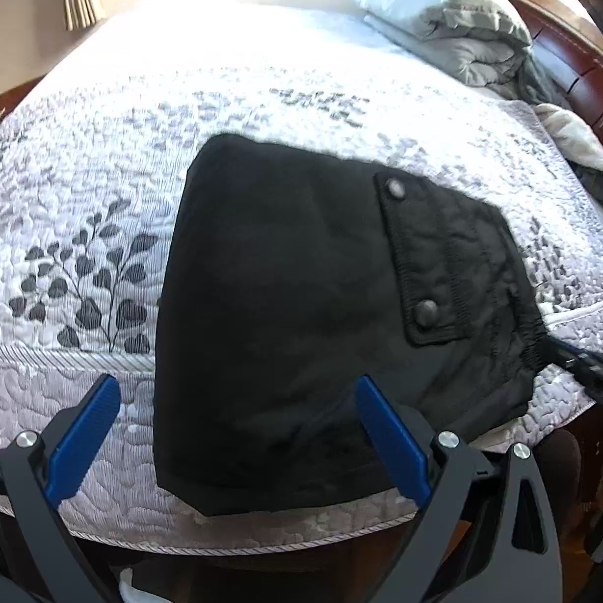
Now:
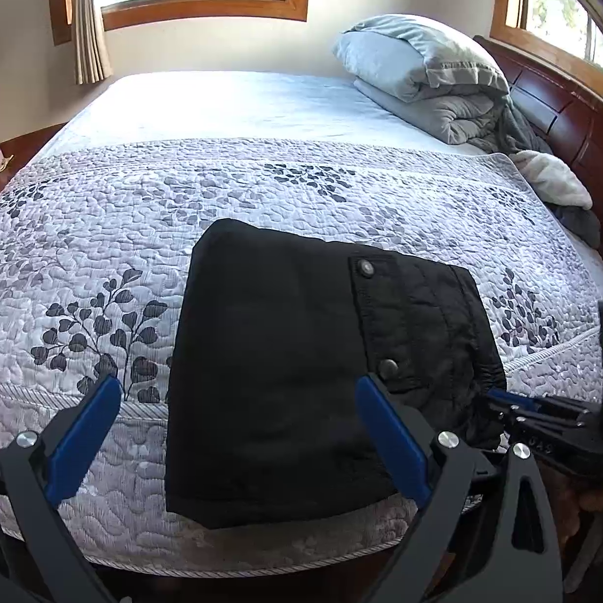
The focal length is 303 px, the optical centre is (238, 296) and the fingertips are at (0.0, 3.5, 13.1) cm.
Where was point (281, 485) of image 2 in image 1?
[297, 466]
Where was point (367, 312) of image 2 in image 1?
[401, 240]
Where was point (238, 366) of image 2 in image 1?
[242, 307]
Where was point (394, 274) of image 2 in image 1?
[428, 199]
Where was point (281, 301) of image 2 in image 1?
[295, 223]
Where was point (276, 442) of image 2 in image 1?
[292, 410]
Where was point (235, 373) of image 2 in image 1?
[237, 316]
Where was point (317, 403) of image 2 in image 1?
[343, 355]
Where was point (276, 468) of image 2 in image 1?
[292, 445]
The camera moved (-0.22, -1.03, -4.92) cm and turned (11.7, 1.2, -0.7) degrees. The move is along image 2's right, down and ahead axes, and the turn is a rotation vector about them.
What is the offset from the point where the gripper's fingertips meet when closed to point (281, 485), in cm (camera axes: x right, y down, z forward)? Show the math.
Match in image 1: (297, 466)
Lens distortion: too large to triangulate
Depth: about 15.7 cm
Right of the camera: about 2.7 cm
Down from the camera: about 11.5 cm
Offset = (right, down, depth) - fingertips = (2.7, 11.5, 15.7) - (0.0, 3.5, 13.1) = (2.7, 8.0, 2.6) cm
Between the fingers? no
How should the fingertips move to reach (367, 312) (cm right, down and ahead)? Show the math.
Match in image 1: (401, 240)
Lens distortion: too large to triangulate
Depth: about 22.4 cm
Right of the camera: about 10.2 cm
Down from the camera: about 1.2 cm
Offset = (right, down, depth) - fingertips = (10.2, 1.2, 22.4) - (0.0, 3.5, 13.1) = (10.2, -2.3, 9.3) cm
Between the fingers? no
